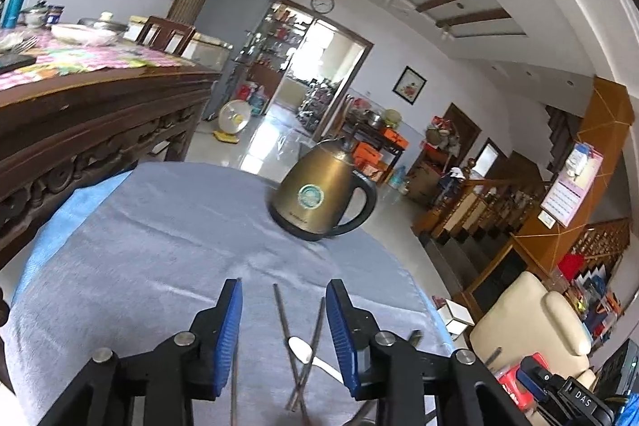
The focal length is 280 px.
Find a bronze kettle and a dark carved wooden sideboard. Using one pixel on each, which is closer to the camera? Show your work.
Bronze kettle: at (310, 201), depth ≈ 57.7 cm
Dark carved wooden sideboard: at (102, 117), depth ≈ 35.6 cm
Depths: 35.6 < 57.7
Closer to the camera: dark carved wooden sideboard
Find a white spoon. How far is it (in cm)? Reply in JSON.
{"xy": [303, 351], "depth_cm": 36.0}
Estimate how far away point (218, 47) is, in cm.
182.0
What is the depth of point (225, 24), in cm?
230.1
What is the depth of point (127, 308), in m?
0.289
